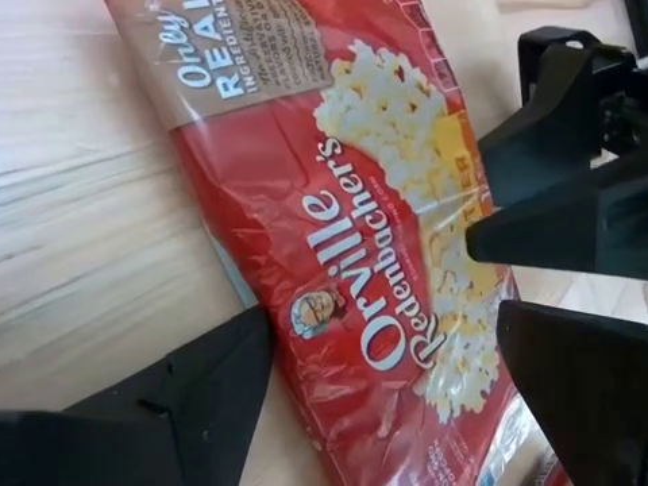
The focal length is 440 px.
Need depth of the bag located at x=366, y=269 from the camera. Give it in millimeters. 121 millimeters.
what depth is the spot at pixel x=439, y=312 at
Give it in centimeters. 13.9 centimeters.
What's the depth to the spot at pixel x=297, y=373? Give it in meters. 0.108 meters.
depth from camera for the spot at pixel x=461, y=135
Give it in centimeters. 15.3 centimeters.
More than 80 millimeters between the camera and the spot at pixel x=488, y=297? Yes.
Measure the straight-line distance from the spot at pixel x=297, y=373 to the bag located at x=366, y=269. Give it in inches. 1.3 inches.
